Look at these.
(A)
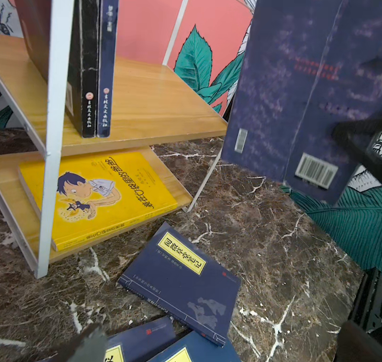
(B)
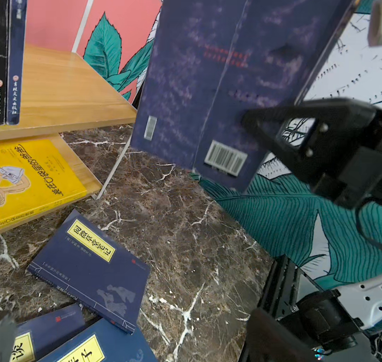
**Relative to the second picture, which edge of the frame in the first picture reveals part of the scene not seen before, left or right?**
left

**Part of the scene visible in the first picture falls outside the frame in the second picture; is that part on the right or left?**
left

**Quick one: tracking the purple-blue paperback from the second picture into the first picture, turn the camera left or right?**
right

